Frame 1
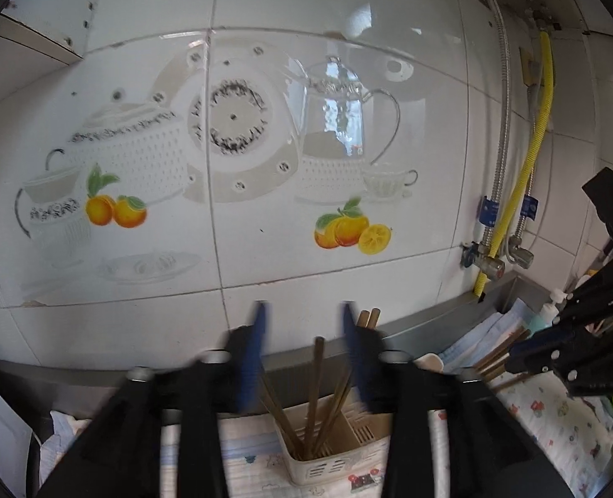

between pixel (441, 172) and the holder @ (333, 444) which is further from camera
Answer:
pixel (441, 172)
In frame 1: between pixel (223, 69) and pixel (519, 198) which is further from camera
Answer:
pixel (519, 198)
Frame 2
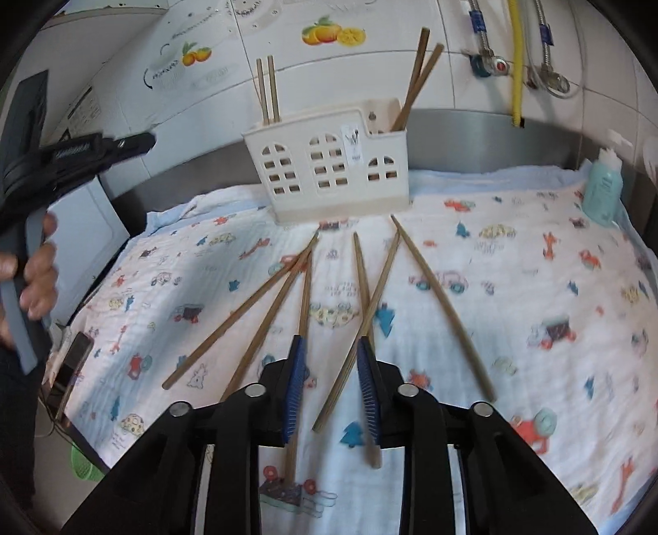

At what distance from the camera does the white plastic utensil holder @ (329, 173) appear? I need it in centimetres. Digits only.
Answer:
28.4
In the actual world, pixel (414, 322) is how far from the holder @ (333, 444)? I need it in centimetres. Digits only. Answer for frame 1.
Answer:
22.0
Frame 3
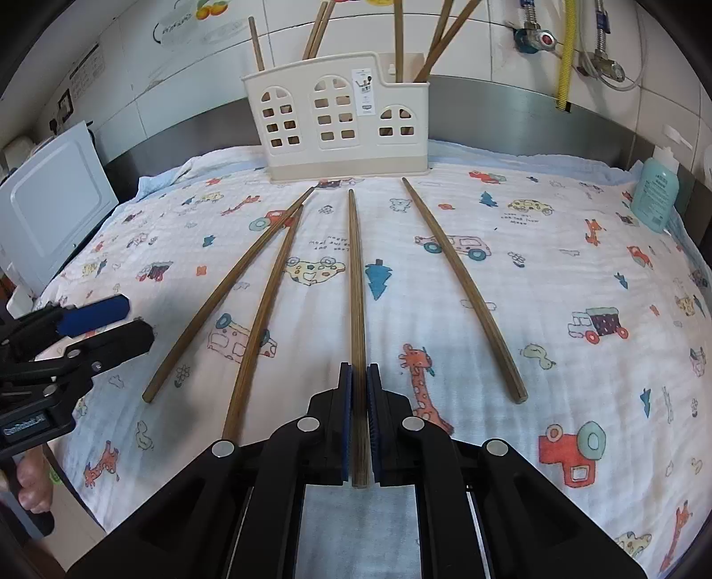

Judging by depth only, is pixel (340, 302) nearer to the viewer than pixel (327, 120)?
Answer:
yes
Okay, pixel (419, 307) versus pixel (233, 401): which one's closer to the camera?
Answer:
pixel (233, 401)
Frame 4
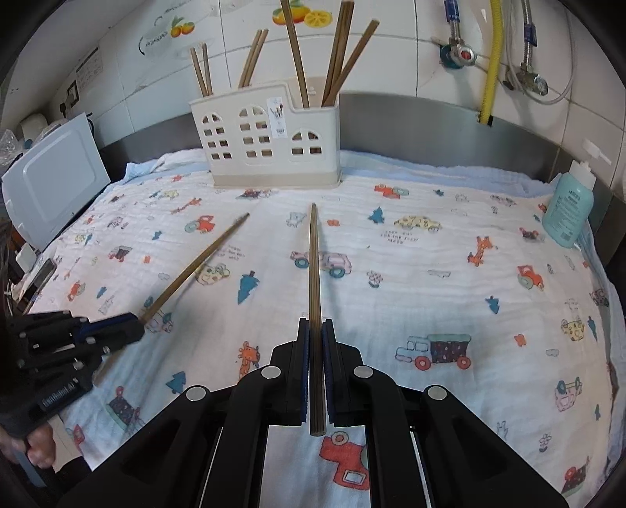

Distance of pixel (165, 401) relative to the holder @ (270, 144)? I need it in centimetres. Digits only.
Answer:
28.5
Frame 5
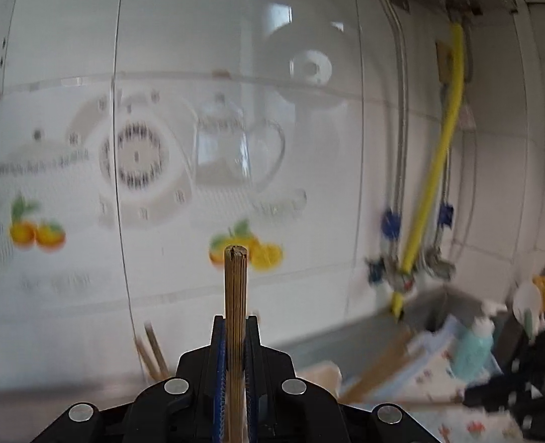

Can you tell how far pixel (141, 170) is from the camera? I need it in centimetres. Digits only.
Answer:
29.7
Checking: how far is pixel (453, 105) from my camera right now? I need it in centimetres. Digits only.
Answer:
39.5
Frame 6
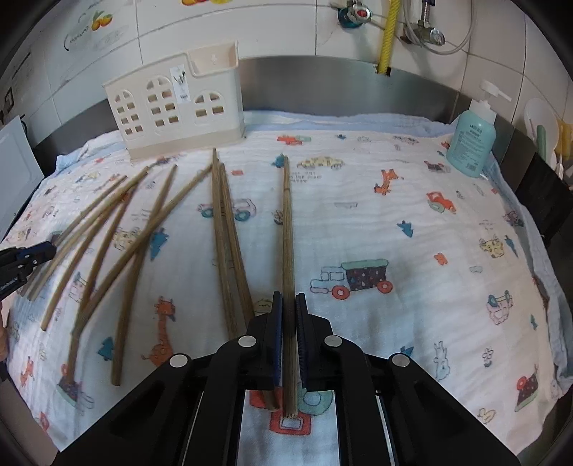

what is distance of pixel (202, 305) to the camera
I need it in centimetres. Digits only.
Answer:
13.2
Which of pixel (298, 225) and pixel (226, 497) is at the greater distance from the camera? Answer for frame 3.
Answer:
pixel (298, 225)
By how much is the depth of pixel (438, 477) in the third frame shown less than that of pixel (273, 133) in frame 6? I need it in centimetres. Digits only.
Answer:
23.2
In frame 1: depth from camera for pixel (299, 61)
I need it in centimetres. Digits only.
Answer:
18.5
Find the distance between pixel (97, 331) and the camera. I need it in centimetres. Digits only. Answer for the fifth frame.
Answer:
30.3
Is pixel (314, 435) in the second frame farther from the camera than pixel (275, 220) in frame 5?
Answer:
no
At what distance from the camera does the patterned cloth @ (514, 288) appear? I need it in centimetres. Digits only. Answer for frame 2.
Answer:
19.2
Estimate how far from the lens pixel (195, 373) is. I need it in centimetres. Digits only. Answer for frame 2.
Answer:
20.3
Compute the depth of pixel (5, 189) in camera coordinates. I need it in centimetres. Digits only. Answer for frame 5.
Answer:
22.5
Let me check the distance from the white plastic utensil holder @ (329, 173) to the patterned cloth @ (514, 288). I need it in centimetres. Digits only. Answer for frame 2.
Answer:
23.9
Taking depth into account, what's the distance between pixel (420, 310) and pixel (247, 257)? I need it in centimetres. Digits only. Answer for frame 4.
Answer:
15.8
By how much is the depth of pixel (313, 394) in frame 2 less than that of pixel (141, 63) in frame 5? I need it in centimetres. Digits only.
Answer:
9.9
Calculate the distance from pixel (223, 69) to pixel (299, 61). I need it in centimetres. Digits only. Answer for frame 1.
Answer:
6.8
